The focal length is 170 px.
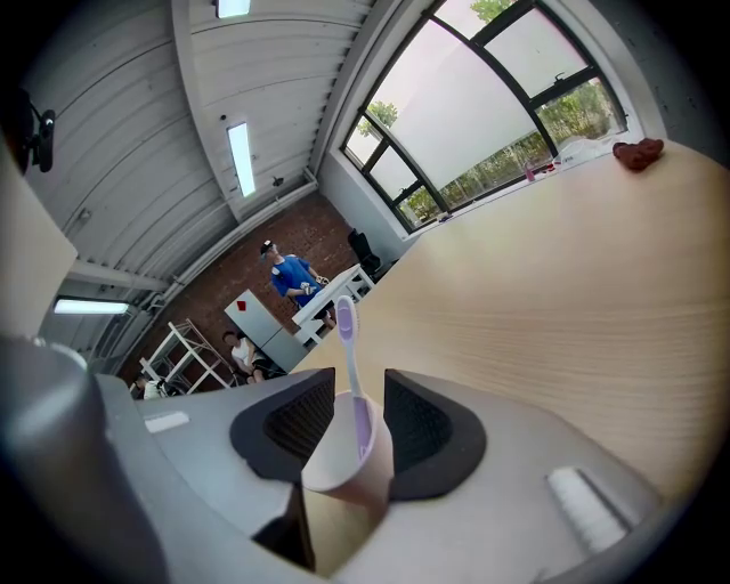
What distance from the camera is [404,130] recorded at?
6.054ft

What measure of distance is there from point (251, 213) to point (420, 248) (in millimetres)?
3516

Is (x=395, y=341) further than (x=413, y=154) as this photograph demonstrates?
No

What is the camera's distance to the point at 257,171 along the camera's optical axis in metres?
2.133

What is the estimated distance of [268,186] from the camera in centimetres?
268.0

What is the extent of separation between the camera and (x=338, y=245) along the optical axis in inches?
143.14

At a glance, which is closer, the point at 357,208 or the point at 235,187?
the point at 235,187

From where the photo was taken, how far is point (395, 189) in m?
2.715

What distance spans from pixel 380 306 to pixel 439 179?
8.067ft

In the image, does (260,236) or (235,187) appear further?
(260,236)

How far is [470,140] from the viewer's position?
1.437 meters

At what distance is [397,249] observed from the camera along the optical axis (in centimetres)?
326.8

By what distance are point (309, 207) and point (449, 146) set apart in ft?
9.376

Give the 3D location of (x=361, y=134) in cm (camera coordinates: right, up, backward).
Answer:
(-4.1, 254.6, -230.1)

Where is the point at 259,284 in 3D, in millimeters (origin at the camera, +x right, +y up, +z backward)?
(-1955, 55, -2960)

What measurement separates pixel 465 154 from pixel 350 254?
2.773 m

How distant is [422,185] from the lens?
7.613 feet
